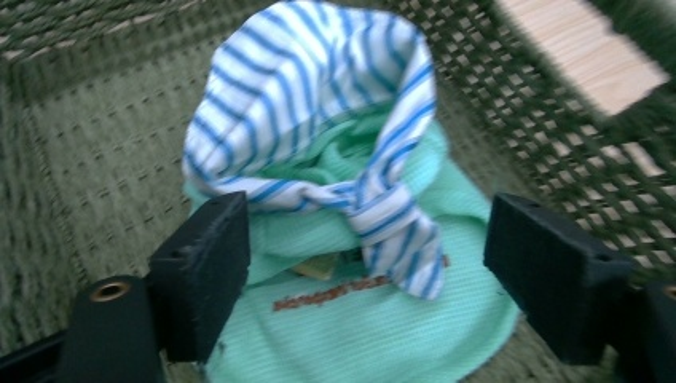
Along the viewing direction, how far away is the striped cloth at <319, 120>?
Seen from the camera, the striped cloth at <319, 120> lies at a depth of 18.8 cm.
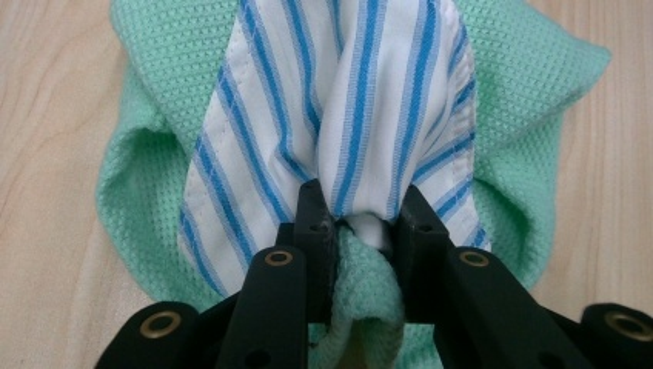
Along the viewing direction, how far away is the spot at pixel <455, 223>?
Seen from the camera, the spot at pixel <455, 223> lies at a depth of 9.4 cm.
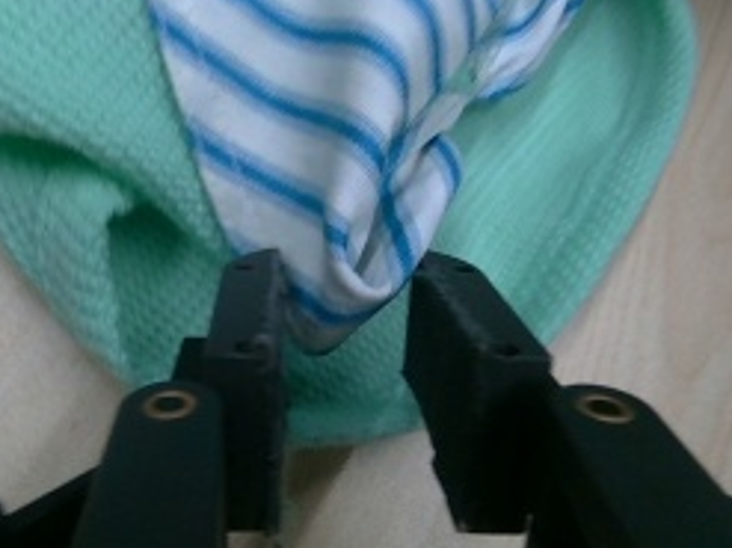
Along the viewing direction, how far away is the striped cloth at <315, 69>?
Seen from the camera, the striped cloth at <315, 69> lies at a depth of 9.7 cm.
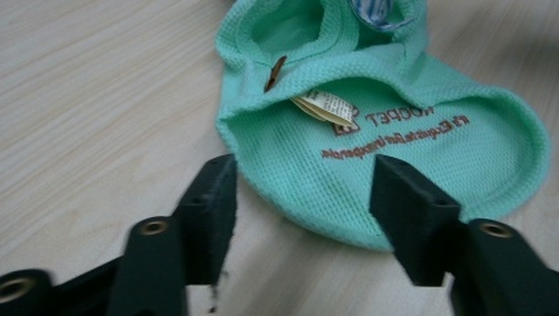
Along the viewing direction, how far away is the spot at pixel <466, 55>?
Seen from the camera, the spot at pixel <466, 55> lies at a depth of 21.3 cm.
